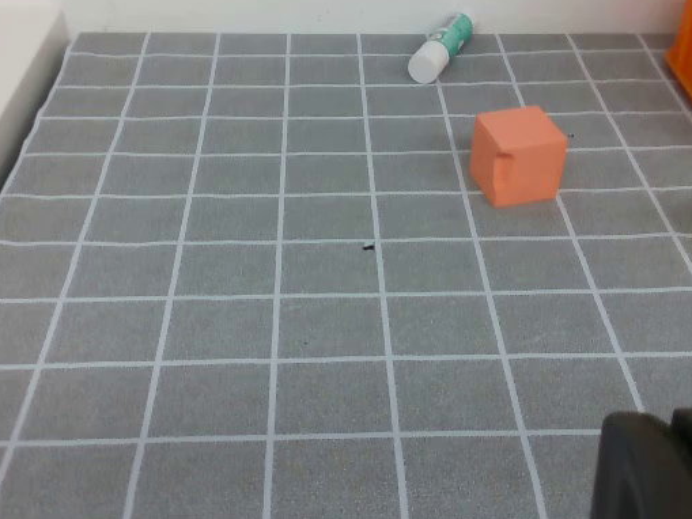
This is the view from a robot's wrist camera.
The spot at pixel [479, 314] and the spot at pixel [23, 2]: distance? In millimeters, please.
~410 mm
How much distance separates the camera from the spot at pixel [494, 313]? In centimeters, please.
~38.2 cm
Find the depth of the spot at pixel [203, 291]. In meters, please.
~0.393 m
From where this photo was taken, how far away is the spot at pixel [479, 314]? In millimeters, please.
~382 mm
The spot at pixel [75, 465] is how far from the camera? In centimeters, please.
~31.9 cm
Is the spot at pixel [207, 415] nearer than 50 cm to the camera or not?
yes
